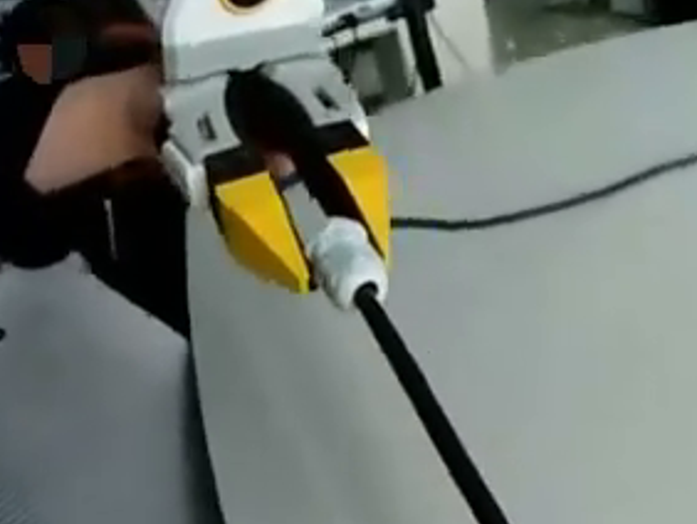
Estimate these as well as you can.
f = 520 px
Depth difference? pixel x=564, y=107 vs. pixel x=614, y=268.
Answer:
Approximately 23 centimetres
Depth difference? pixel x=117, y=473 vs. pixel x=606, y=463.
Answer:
Approximately 7 centimetres
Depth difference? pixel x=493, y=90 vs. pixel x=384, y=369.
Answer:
Approximately 33 centimetres
